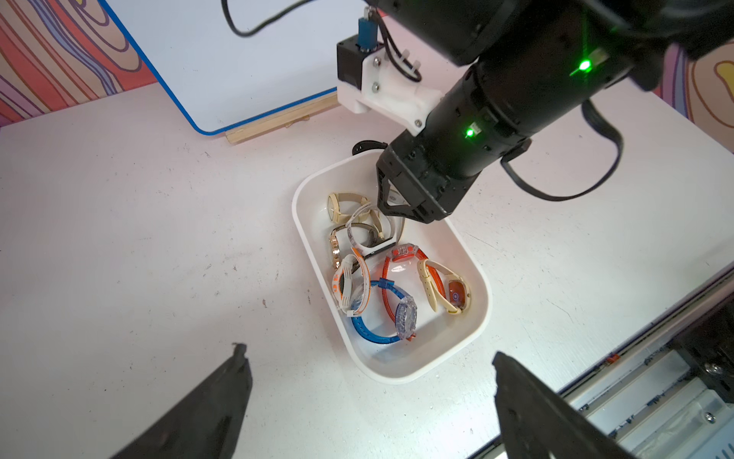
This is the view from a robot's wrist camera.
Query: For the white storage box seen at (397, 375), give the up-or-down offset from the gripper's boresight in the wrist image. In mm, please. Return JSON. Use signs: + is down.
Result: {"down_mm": 140}
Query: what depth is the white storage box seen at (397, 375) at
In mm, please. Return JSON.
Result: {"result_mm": 243}
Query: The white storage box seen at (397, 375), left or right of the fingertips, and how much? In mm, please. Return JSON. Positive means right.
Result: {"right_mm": 27}
